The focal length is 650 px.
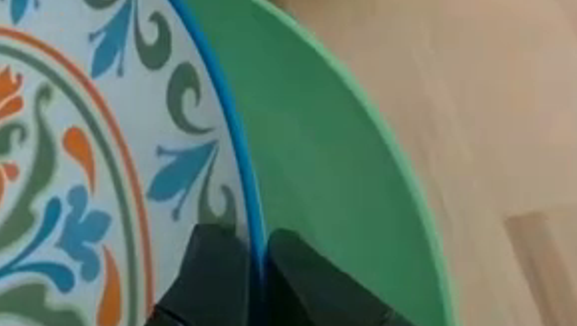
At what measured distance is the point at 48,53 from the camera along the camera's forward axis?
5.53 inches

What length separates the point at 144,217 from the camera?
0.410 feet

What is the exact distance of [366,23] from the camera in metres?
0.226

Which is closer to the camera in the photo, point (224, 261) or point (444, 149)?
point (224, 261)

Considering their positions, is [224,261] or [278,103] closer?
[224,261]

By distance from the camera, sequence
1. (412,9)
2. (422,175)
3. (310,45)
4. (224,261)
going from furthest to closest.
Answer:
(412,9)
(422,175)
(310,45)
(224,261)

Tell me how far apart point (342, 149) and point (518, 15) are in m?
0.097

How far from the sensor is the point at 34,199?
138 millimetres

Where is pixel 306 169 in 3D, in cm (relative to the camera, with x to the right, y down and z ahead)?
(0.4, 0.1, 17.2)

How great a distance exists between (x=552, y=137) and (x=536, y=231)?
31 mm

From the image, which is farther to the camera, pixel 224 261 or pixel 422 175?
pixel 422 175

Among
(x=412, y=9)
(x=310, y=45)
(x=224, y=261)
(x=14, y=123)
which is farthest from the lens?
(x=412, y=9)

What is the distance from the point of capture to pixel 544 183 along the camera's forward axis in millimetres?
199

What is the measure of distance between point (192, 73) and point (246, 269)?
46mm

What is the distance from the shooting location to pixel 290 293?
0.083 metres

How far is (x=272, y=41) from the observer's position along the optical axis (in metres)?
0.173

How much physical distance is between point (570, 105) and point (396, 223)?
0.089 metres

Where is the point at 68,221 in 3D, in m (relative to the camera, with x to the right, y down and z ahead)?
(-0.047, 0.012, 0.134)

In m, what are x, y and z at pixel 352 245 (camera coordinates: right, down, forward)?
(0.015, 0.020, 0.161)

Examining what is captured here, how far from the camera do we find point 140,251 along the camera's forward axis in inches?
4.89

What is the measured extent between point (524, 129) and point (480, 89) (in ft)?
0.060

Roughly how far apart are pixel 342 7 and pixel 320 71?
0.068m

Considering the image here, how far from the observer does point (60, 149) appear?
138mm
